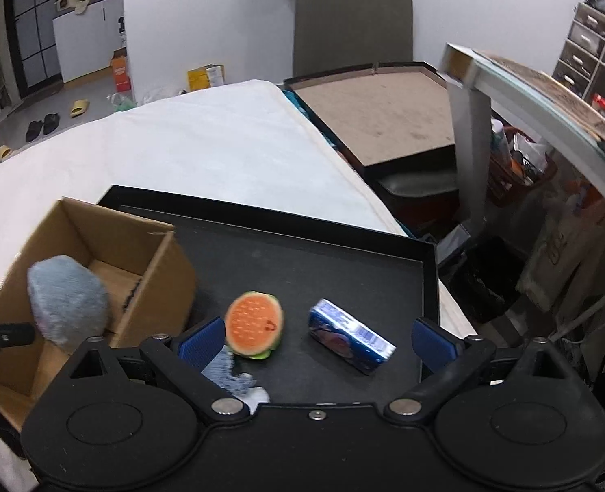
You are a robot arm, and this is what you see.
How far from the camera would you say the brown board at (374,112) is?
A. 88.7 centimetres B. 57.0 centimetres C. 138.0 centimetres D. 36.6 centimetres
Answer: B
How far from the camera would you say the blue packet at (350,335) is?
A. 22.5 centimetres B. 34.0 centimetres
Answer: A
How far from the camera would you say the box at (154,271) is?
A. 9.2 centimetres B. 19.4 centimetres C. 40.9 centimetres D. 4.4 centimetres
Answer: B
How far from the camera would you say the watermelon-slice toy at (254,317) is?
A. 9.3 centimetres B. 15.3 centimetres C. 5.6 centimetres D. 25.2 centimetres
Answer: D
